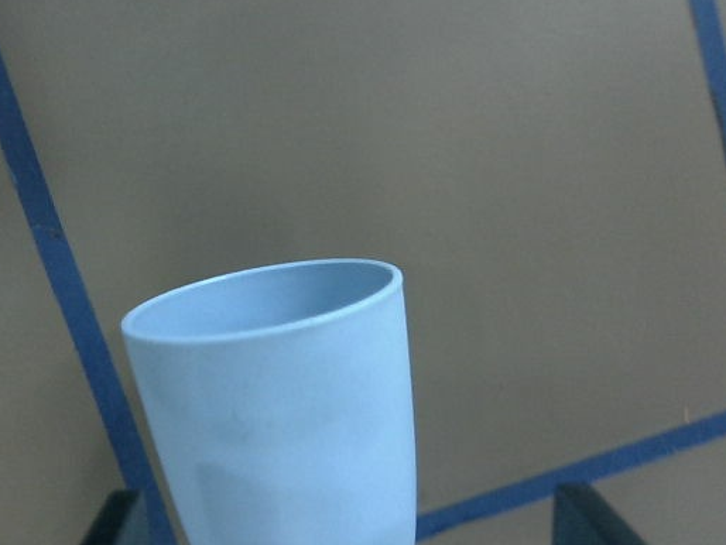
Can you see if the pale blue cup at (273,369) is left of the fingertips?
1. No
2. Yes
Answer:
2
